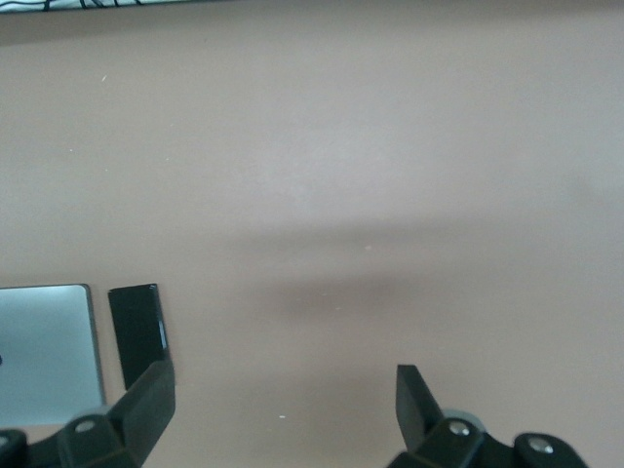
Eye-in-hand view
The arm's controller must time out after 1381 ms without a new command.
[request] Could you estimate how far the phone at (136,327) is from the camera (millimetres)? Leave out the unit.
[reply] 542
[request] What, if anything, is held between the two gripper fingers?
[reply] Nothing
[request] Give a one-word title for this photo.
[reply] Tabletop
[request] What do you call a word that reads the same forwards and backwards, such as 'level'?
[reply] A palindrome
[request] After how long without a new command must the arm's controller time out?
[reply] 1381 ms
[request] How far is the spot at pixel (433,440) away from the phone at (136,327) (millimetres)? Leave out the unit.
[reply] 533
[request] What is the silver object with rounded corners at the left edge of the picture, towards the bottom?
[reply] It looks like a closed silver laptop.
